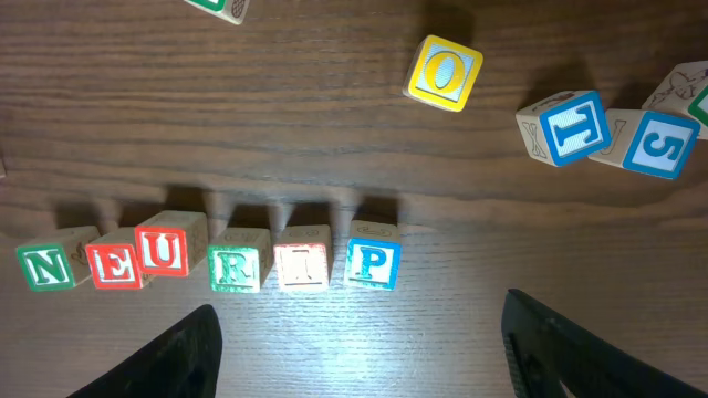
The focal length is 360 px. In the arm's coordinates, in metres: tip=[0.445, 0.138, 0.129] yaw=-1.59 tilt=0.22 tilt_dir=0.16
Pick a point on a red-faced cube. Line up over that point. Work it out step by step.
Red-faced cube: at (173, 233)
Going straight down, the gripper lands at: (359, 207)
Offset right in the picture ~ -0.107 m
Offset up in the picture ~ -0.011 m
Picture right, in the arm's axes = (cos(yaw), sin(yaw)) = (cos(-1.59), sin(-1.59)) = (-0.019, -1.000)
Picture up, in the arm's axes = (-sin(yaw), cos(yaw)) = (1.000, -0.019)
Move = offset right * picture right + offset up * picture up = -0.107 * (-0.019, -1.000) + (-0.011) * (1.000, -0.019) = (-0.009, 0.107) m
Target = tip + move = (0.445, 0.138) + (-0.009, 0.107) = (0.436, 0.245) m
Distance to move = sqrt((-0.009)**2 + 0.107**2) = 0.107 m
Lined up already (within 0.02 m)? 0.107 >= 0.02, so no
